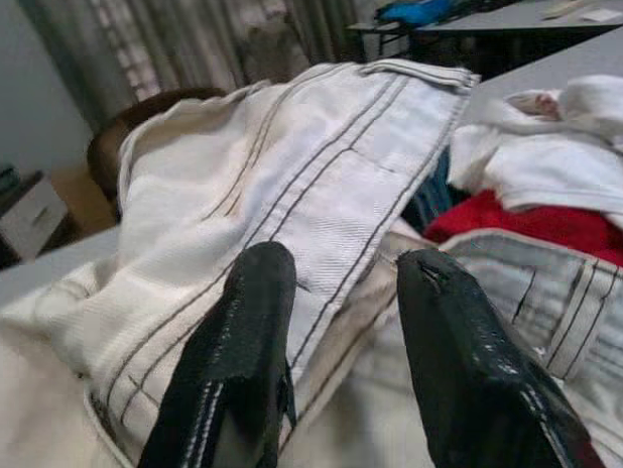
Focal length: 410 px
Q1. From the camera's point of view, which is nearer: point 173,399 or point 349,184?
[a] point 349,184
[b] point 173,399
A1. b

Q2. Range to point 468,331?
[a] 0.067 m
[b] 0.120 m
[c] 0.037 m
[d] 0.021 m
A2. a

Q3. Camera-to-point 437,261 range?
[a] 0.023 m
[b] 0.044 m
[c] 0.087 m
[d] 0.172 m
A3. c

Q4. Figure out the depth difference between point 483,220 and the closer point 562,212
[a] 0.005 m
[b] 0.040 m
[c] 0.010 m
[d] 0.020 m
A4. b

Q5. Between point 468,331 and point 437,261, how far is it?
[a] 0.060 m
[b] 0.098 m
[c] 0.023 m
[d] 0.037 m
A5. c

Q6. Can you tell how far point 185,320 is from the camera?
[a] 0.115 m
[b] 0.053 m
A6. a

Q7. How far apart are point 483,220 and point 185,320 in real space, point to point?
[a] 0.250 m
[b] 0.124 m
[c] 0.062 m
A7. a

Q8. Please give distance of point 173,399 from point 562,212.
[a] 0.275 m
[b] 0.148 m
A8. a

